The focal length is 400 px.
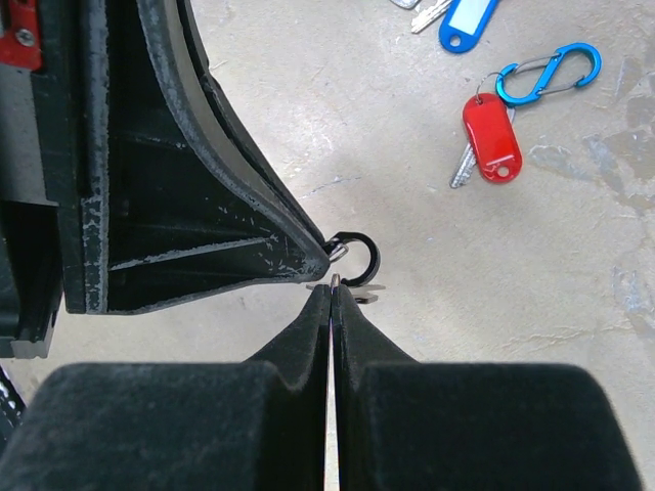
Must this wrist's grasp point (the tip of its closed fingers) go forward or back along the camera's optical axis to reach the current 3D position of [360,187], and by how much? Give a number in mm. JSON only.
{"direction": "forward", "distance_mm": 84}

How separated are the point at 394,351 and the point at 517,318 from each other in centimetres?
15.5

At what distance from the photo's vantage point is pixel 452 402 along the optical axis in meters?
0.032

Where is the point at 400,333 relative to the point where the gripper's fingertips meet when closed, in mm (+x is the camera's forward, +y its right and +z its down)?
(79, 39, 31)

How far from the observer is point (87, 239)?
0.093 metres

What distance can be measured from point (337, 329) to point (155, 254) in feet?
0.183

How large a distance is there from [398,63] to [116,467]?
0.240 meters

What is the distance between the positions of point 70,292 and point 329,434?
0.077 metres

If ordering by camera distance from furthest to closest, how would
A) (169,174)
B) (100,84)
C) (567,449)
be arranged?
(169,174)
(100,84)
(567,449)

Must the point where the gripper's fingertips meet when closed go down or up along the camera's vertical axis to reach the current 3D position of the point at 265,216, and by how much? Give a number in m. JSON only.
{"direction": "up", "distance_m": 0.027}

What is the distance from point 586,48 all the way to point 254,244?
0.649 ft

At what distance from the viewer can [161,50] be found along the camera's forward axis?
6.8cm

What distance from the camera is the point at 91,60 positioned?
6.6 centimetres

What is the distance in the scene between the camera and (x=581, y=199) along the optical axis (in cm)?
20.8

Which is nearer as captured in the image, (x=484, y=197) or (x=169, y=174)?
(x=169, y=174)

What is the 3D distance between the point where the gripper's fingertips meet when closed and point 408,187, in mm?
103

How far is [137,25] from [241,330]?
19.9cm

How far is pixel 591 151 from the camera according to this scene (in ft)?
0.678

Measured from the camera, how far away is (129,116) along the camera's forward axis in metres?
0.084

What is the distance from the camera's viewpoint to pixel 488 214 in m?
0.218

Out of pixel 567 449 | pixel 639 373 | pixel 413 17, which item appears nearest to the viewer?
pixel 567 449

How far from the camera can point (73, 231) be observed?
3.53 inches

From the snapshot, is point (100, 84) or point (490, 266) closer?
point (100, 84)

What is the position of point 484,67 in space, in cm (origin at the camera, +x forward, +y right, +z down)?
(21.8, 8.2, -10.1)

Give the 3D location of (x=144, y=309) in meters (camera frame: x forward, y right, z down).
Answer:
(0.124, -0.059, 0.018)

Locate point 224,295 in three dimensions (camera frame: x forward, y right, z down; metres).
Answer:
(0.253, -0.069, 0.028)

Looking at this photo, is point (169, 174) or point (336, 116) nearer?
point (169, 174)
